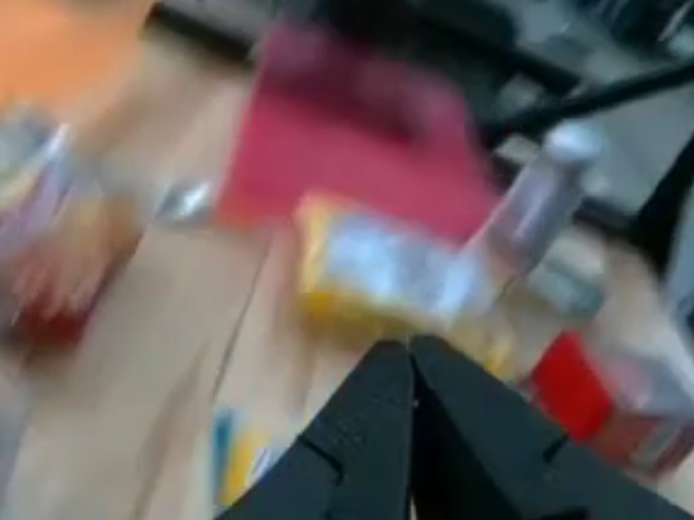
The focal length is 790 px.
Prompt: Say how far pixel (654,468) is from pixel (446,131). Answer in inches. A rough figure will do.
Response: About 14 in

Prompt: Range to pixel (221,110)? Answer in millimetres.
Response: About 655 mm

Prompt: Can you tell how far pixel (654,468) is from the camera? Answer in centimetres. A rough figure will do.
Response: About 48 cm

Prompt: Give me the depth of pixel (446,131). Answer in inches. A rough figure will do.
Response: About 28 in

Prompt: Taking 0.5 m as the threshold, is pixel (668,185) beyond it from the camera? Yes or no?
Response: Yes

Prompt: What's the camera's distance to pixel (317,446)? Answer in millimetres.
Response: About 73 mm

